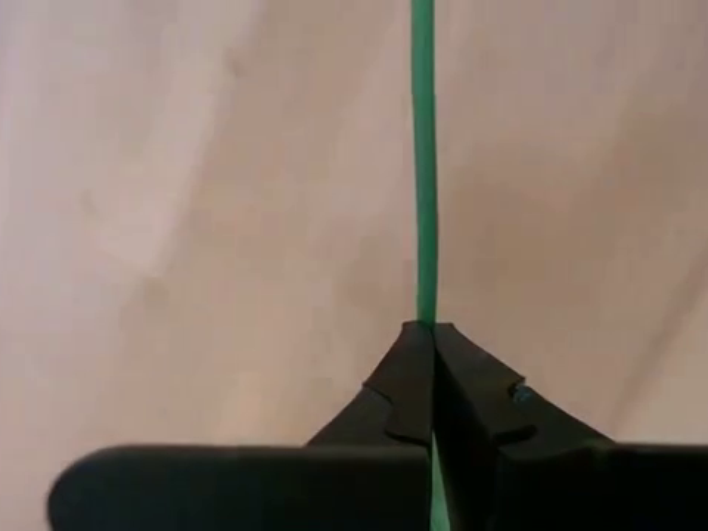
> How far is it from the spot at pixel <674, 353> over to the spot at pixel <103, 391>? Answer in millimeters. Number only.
239
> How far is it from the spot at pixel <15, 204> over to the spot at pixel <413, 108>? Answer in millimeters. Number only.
174
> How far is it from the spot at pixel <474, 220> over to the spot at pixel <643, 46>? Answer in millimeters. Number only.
82
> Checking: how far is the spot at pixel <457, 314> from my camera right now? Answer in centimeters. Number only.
18.4
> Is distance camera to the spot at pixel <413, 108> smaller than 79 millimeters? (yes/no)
no
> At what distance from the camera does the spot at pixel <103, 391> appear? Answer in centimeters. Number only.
22.0
